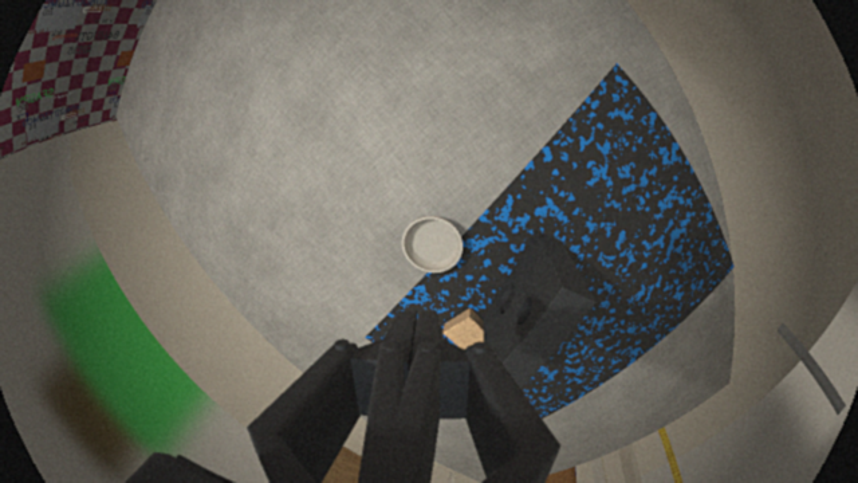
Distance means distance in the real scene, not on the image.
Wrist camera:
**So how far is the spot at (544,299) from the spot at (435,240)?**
12.0 cm.

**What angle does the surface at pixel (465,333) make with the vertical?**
90°.

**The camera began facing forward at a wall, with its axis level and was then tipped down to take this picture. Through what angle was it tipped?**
64°.

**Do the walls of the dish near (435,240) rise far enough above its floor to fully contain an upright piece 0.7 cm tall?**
Yes.

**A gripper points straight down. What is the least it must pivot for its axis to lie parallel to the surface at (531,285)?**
0°.

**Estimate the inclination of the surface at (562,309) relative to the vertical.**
90°.

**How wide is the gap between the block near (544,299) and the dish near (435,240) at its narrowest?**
5.3 cm.

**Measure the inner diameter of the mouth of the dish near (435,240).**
5.1 cm.

